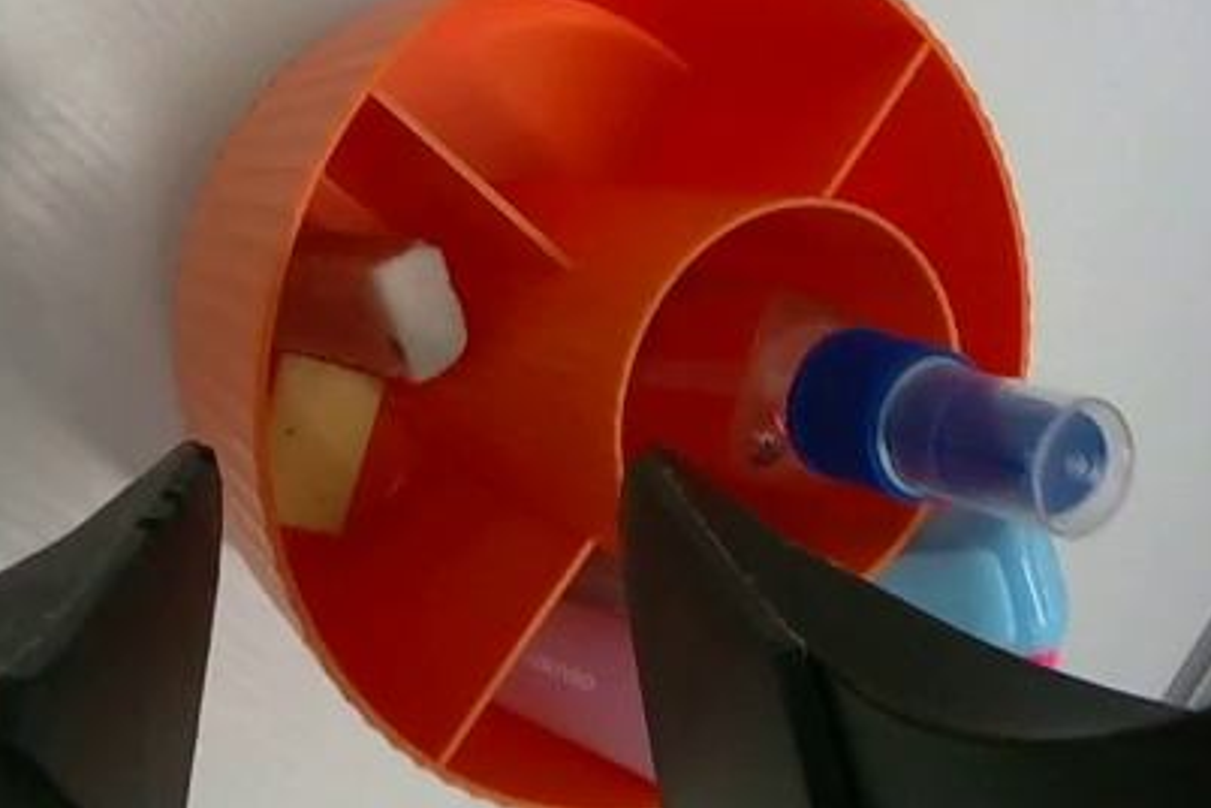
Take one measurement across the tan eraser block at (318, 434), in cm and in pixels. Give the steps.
Physical size ≈ 3.1 cm
Endpoints: (300, 529), (332, 366)
Size in the image = sqrt((332 - 300)^2 + (529 - 366)^2) = 166 px
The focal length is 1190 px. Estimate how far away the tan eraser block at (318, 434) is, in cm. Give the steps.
Distance = focal length * physical size / size in the image = 1190 * 3.1 / 166 = 22.2 cm
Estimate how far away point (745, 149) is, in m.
0.228
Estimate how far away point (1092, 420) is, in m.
0.137
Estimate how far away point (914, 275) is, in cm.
17.7
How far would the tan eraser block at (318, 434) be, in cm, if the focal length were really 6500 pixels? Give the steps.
Distance = focal length * physical size / size in the image = 6500 * 3.1 / 166 = 121.4 cm
